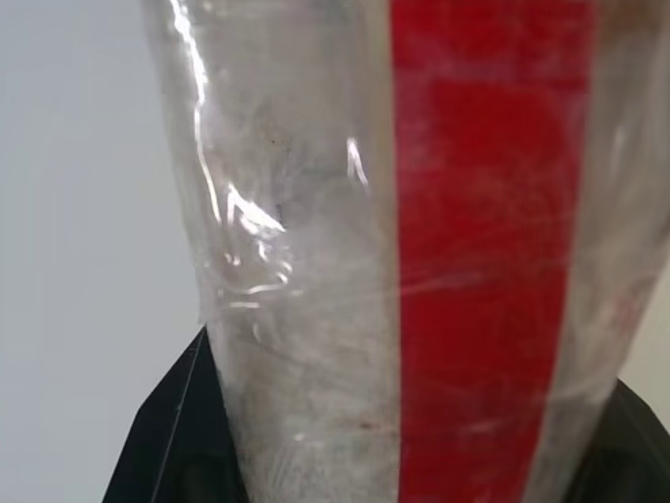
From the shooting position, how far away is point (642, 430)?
0.07 m

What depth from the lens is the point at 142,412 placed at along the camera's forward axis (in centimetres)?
7.0

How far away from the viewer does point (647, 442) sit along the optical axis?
0.07m

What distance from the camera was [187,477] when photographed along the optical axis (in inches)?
2.45

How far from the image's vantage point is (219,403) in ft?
0.22
